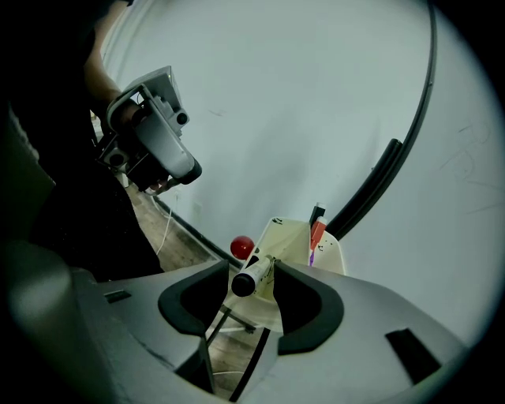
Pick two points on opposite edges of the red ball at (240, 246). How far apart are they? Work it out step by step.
True size ≈ 3.0 cm
Endpoints: (236, 257), (246, 236)
Size in the image = √((246 − 236)² + (257 − 236)²) = 23 px
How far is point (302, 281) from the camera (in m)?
0.064
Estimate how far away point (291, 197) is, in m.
0.604
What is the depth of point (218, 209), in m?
0.830
